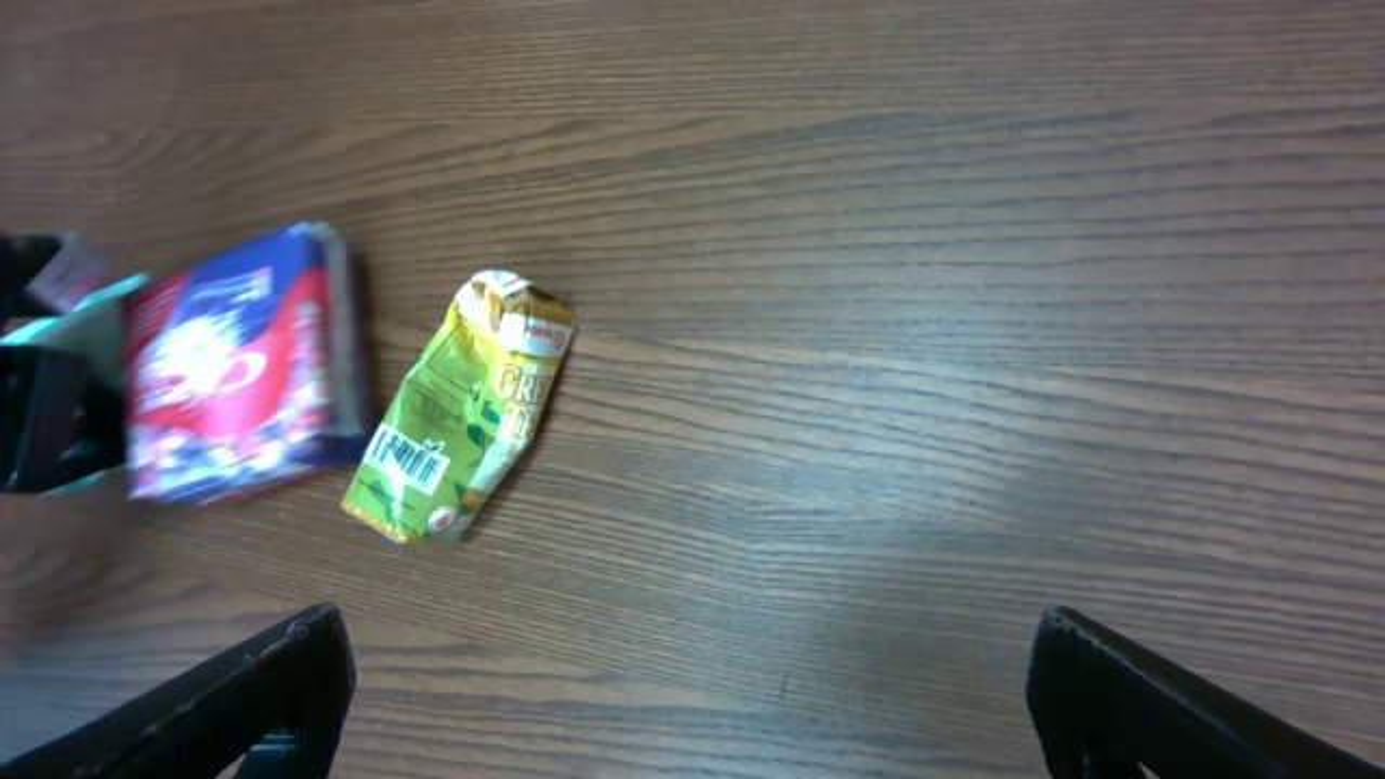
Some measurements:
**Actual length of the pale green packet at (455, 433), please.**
13.2 centimetres

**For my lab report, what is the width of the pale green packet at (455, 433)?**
6.4 centimetres

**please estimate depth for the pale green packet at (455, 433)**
33.2 centimetres

